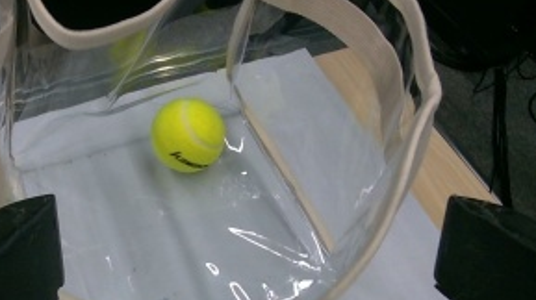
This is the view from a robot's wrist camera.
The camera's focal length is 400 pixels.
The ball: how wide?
Roughly 3 inches.
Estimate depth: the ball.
Roughly 14 inches.
